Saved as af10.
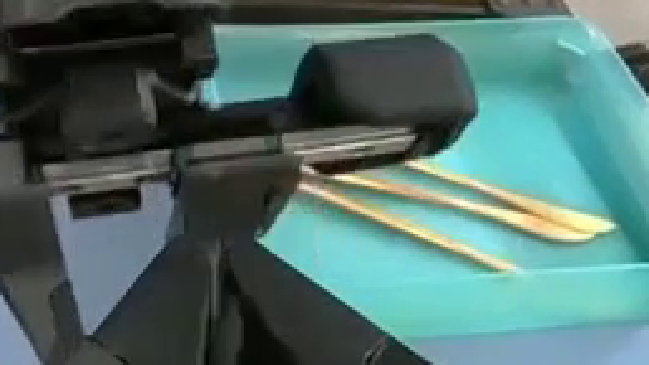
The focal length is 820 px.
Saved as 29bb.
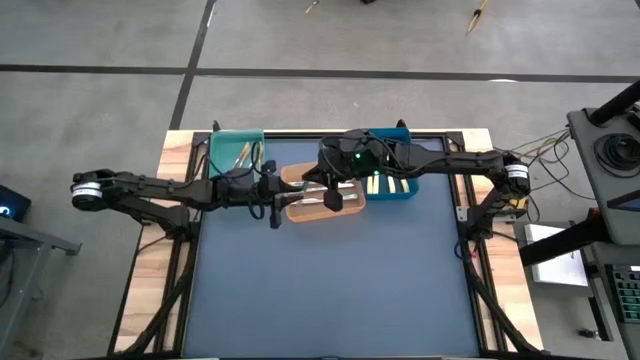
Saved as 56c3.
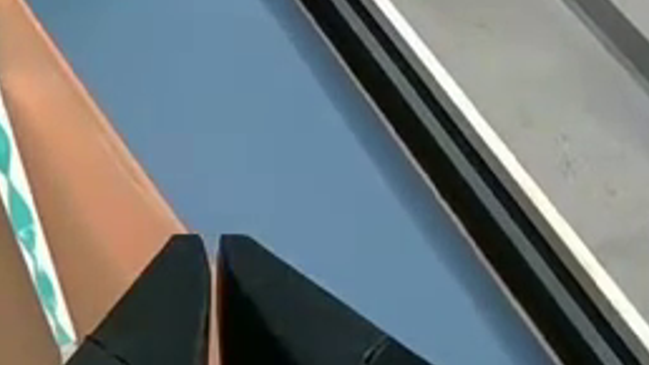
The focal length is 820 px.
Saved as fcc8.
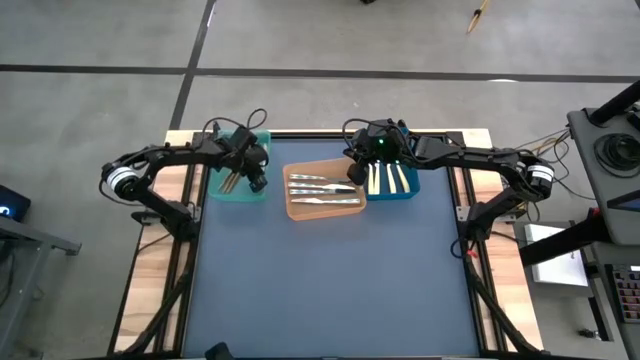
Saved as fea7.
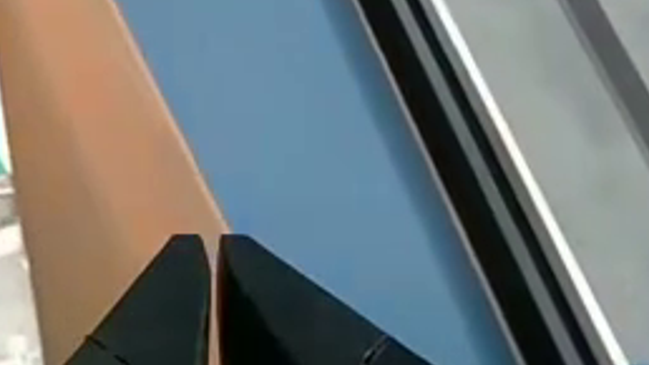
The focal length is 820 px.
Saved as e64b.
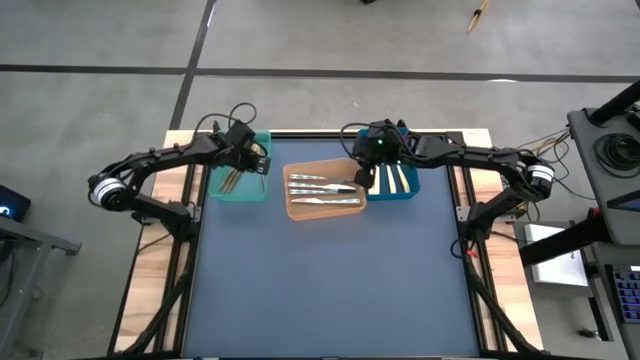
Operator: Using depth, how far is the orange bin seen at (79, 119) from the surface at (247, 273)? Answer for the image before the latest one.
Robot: about 196 mm
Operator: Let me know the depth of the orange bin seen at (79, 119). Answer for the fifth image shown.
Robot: about 271 mm
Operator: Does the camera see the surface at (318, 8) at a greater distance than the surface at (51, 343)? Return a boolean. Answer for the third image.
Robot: true
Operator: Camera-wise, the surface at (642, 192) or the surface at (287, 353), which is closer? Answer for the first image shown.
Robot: the surface at (287, 353)
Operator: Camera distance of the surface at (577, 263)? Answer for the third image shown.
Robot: about 334 mm
